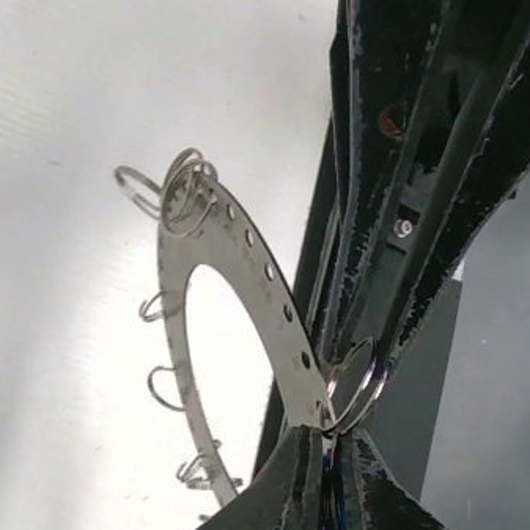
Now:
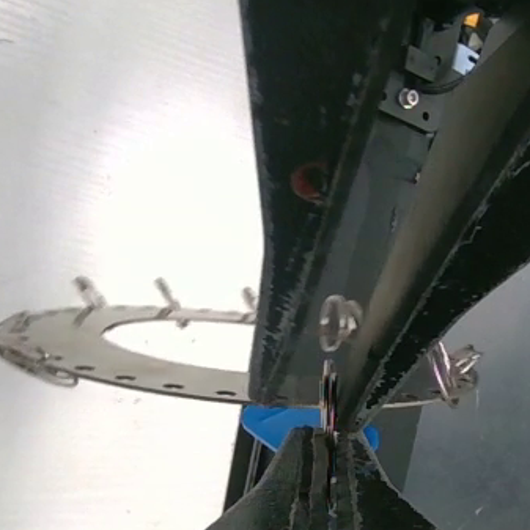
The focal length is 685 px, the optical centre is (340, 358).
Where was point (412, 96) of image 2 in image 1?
[406, 226]
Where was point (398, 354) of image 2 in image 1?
moved
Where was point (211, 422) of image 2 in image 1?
hidden
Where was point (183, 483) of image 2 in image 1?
out of view
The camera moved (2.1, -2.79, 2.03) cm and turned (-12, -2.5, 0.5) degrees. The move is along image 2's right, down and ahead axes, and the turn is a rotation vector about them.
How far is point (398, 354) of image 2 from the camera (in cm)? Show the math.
Same point in image 1: it moved, so can't triangulate
Depth by eye ≈ 11.0 cm
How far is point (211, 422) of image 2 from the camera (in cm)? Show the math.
Same point in image 1: hidden, so can't triangulate
Depth by eye ≈ 43.5 cm
